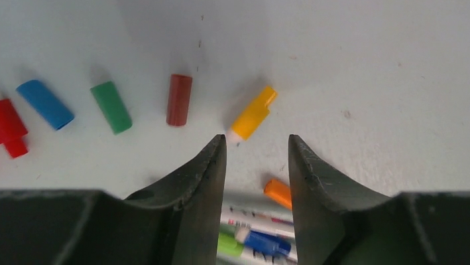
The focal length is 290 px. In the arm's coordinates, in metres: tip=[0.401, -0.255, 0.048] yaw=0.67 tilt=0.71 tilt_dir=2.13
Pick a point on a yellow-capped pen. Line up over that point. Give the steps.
Yellow-capped pen: at (255, 112)
Going straight down, the gripper lands at: (254, 129)
Error right in the image ≈ 0.001 m
Error up in the image ≈ 0.011 m
Image right, in the arm's axes = (cos(yaw), sin(yaw)) = (cos(0.67), sin(0.67)) = (0.784, 0.621)
Image up, in the arm's axes = (-sin(yaw), cos(yaw)) = (-0.621, 0.784)
Move = error right × image right + error up × image up = 0.001 × (0.784, 0.621) + 0.011 × (-0.621, 0.784) = (-0.006, 0.009) m
New position = tip + move = (0.401, -0.255) + (-0.006, 0.009) = (0.395, -0.246) m
Length of the move = √((-0.006)² + 0.009²) = 0.011 m
Already lined up (within 0.02 m)? 0.011 < 0.02, so yes
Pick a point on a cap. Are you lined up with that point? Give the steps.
Cap: at (181, 82)
Going straight down, the gripper lands at: (254, 129)
Error right in the image ≈ -0.042 m
Error up in the image ≈ 0.029 m
Image right, in the arm's axes = (cos(yaw), sin(yaw)) = (cos(0.67), sin(0.67)) = (0.784, 0.621)
Image up, in the arm's axes = (-sin(yaw), cos(yaw)) = (-0.621, 0.784)
Move = error right × image right + error up × image up = -0.042 × (0.784, 0.621) + 0.029 × (-0.621, 0.784) = (-0.051, -0.003) m
New position = tip + move = (0.401, -0.255) + (-0.051, -0.003) = (0.350, -0.258) m
Length of the move = √((-0.051)² + (-0.003)²) = 0.051 m
Lined up (within 0.02 m)? 0.051 ≥ 0.02, so no
